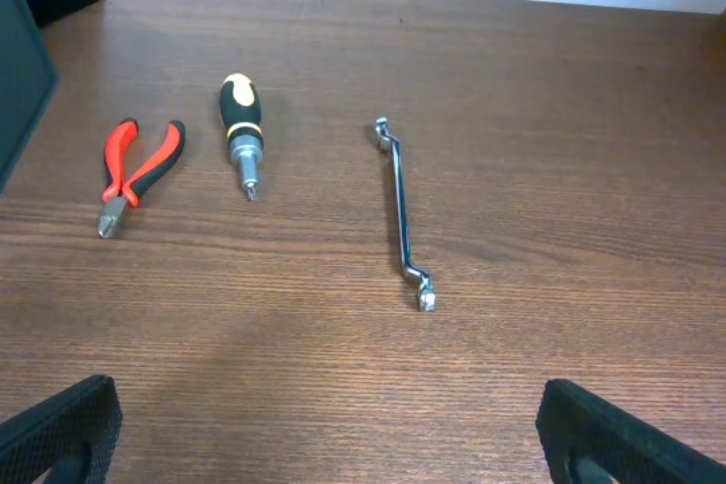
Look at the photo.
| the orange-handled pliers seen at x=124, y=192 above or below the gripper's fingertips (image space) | above |
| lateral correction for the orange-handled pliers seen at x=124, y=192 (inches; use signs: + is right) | -5.1 |
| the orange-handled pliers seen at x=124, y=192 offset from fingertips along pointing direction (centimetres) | 19.0 |
